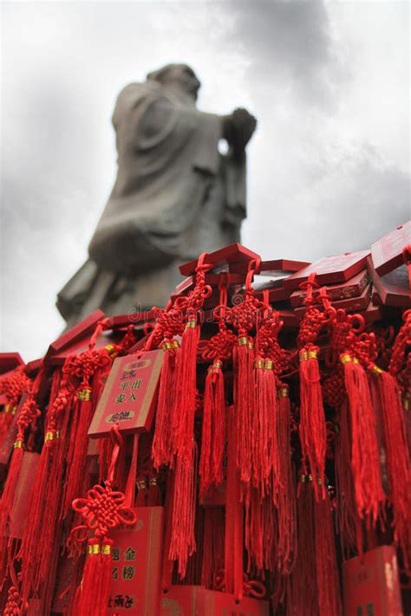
What gripper opening do I need for the bright red tassel fringe at (362, 443) in centimeters? 2.1 cm.
Determine the length of the blurred red tassel at (284, 487). Measure in centimeters. 16.8 cm.
What does the red tassel at (44, 509) measure across in centimeters? 2.9 cm.
Give me the longest visible dimension of the bright red tassel fringe at (362, 443). Measure in centimeters. 14.4 cm.
